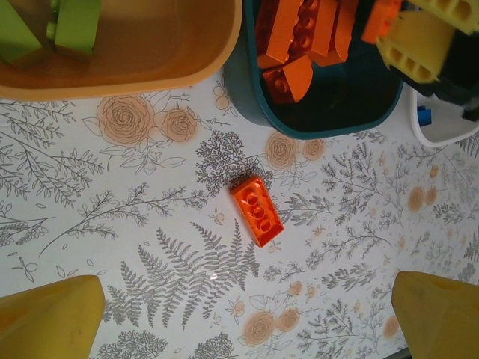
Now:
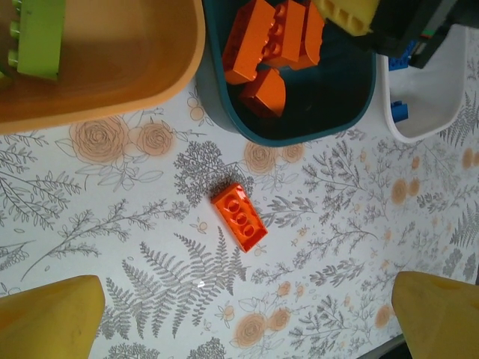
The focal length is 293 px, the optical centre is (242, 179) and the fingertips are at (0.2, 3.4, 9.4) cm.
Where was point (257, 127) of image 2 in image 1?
[282, 115]
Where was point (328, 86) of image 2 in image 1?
[354, 84]
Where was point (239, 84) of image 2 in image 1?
[271, 68]
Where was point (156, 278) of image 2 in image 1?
[170, 266]
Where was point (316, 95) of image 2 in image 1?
[341, 93]
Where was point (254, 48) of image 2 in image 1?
[287, 31]
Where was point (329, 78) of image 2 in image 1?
[355, 77]
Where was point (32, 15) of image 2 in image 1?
out of view
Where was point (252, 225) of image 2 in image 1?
[269, 220]
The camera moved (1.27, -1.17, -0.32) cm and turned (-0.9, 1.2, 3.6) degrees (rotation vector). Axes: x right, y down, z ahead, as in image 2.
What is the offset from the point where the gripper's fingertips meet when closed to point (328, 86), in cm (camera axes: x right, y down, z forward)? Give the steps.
In image 1: (354, 84)
Lens distortion: small, but the point shifts too little to triangulate reliably
Estimated depth ~ 29.6 cm
Right of the camera ~ 8.8 cm
Down from the camera ~ -9.5 cm
Offset = (right, down, depth) - fingertips = (8.8, -9.5, 29.6) - (0.2, 3.4, 9.4) = (8.6, -12.9, 20.2) cm
Between the fingers? no
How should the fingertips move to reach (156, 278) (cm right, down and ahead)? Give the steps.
In image 1: (170, 266)
Lens distortion: small, but the point shifts too little to triangulate reliably
Estimated depth ~ 25.6 cm
Right of the camera = (x - centre x) * depth / focal length = (156 - 242) * 25.6 / 293 = -7.5 cm
Down from the camera = (y - centre y) * depth / focal length = (278 - 179) * 25.6 / 293 = 8.6 cm
Offset = (right, down, depth) - fingertips = (-7.5, 8.6, 25.6) - (0.2, 3.4, 9.4) = (-7.7, 5.2, 16.2) cm
Between the fingers? no
